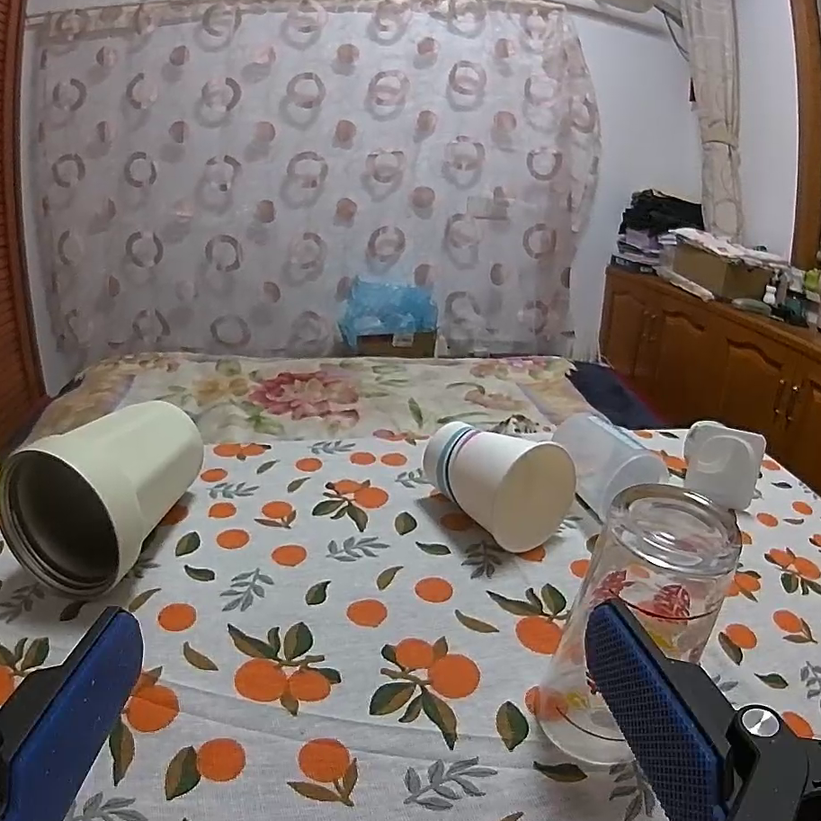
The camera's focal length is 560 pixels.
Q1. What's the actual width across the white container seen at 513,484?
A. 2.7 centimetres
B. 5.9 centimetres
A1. B

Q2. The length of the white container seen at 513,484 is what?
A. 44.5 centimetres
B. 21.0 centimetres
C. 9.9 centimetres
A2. C

